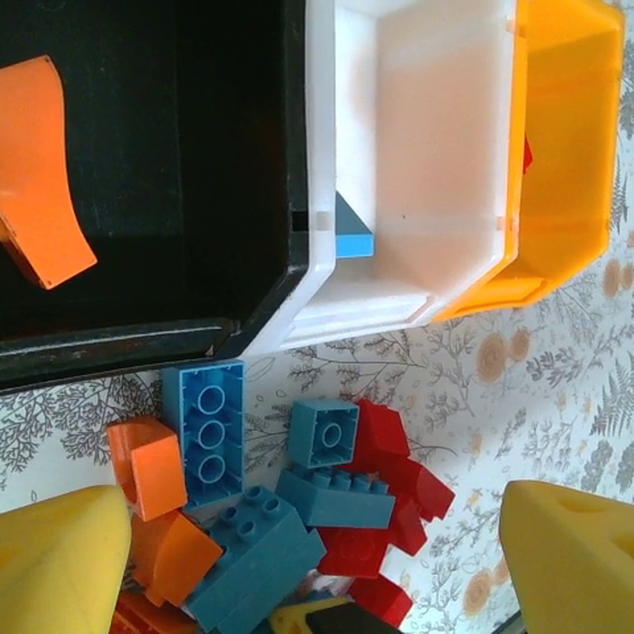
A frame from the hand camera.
> If this photo were flipped top to bottom, which half would the orange sloped lego near (12,164) appear in, left or right?
left
> If the black bin near (144,198) swapped spots with whatever lies at the centre of the frame, would the centre item head right or left?
left
> From the camera's view, which way should the gripper move to get away from the orange sloped lego near (12,164): right or left?
right
